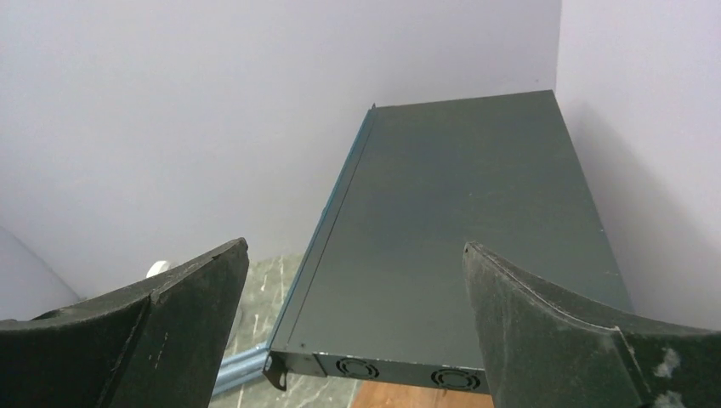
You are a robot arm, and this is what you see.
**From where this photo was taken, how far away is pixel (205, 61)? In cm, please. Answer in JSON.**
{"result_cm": 62.3}

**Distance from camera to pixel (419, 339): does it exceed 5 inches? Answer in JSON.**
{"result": true}

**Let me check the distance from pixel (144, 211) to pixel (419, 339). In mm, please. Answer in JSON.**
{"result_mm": 740}

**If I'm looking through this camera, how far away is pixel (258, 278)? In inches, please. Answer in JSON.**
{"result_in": 33.3}

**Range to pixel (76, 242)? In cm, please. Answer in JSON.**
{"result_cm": 84.9}

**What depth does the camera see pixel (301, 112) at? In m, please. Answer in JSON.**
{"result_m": 0.682}

